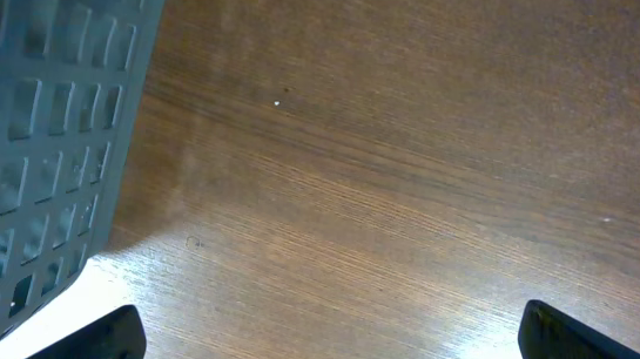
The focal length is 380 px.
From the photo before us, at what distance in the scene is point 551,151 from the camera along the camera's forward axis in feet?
0.842

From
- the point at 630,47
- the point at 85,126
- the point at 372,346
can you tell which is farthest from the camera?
the point at 372,346

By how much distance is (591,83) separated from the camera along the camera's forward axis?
0.247m

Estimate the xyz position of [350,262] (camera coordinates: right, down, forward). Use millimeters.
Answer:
(24, 63, 288)

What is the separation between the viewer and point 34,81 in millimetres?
171

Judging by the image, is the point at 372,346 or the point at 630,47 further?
the point at 372,346

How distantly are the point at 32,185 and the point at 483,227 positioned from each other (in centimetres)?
27.3

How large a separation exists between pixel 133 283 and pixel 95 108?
0.518 ft

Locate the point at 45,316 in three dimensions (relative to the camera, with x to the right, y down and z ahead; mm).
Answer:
(-235, 117, 329)

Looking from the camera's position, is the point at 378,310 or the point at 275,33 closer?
the point at 275,33

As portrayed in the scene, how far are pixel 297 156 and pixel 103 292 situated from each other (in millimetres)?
201

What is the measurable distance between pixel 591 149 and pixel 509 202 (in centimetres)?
6.5

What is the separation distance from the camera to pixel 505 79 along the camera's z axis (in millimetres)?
254

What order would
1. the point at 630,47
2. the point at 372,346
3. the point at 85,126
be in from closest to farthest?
the point at 85,126, the point at 630,47, the point at 372,346

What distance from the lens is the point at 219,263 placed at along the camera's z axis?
30.2 cm

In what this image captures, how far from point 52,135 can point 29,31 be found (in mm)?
53

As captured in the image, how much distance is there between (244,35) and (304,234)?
14.9cm

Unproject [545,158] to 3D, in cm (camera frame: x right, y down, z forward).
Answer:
(15.7, -1.4, 25.8)

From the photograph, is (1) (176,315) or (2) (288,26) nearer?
(2) (288,26)

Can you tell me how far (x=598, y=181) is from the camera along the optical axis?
255 mm

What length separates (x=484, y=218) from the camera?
10.62 inches

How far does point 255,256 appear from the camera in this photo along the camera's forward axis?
29.7cm

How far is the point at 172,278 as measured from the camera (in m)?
0.309
